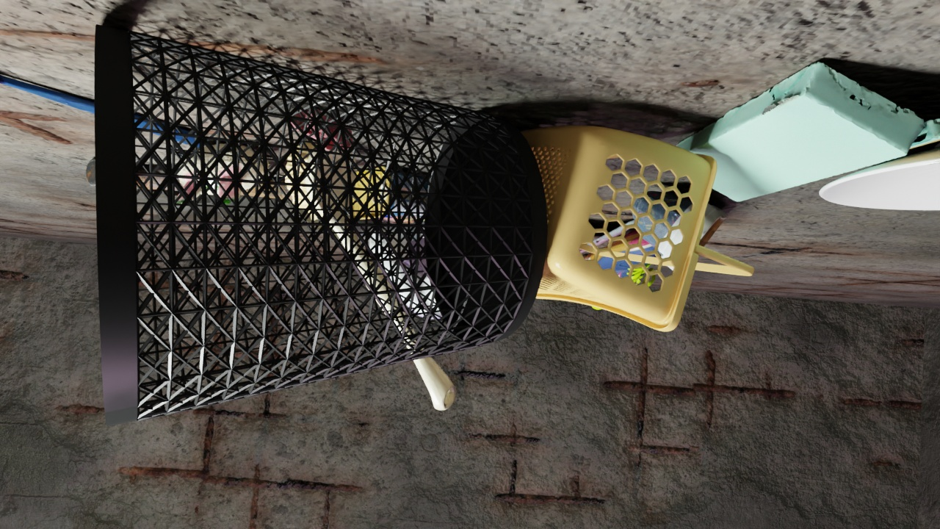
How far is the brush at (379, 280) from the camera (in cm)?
60.4
